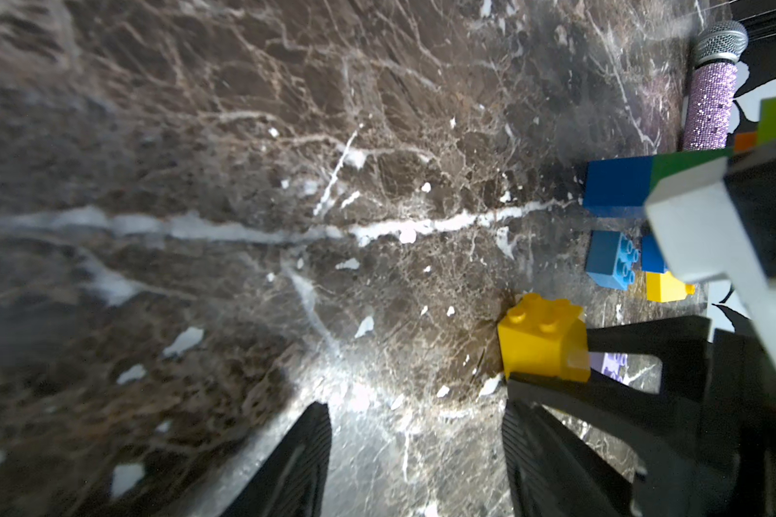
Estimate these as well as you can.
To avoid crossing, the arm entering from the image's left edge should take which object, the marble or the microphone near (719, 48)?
the marble

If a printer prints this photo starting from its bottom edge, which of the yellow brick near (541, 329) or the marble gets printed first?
the yellow brick

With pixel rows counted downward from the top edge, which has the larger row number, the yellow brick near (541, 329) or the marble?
the yellow brick

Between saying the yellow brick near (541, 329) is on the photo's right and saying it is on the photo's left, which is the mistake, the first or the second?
the second

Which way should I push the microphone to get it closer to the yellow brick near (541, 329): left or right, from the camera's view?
left

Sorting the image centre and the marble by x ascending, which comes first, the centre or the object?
the object

